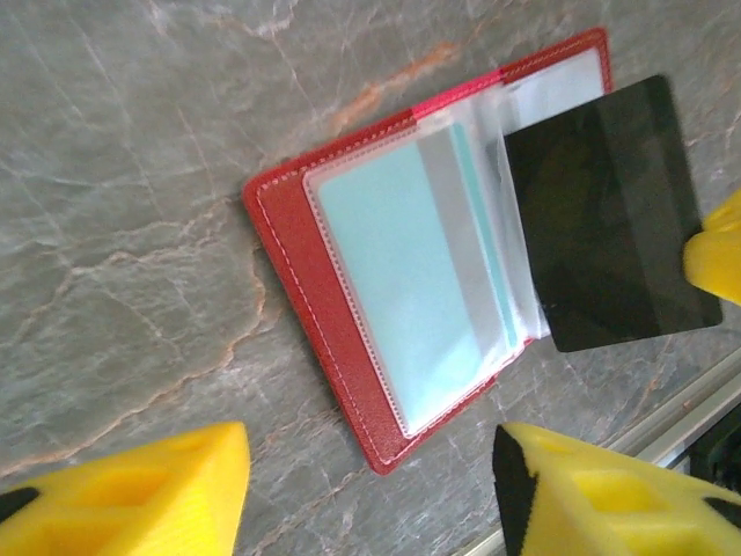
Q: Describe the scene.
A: An open red card holder with clear sleeves lies on a grey, marble-patterned surface, with a pale teal card inside. A black card sticks out over its right side, touched by a yellow finger-like tip. More yellow gripper fingers reach in from the bottom of the view.
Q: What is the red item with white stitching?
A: It is an open card holder with clear plastic sleeves.
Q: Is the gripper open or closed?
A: It is open.
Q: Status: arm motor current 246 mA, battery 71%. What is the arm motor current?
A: The arm motor current is 246 mA.
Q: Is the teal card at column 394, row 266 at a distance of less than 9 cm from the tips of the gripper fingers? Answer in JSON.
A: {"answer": true}
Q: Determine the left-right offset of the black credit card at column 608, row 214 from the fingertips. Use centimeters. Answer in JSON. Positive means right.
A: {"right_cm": 7.7}
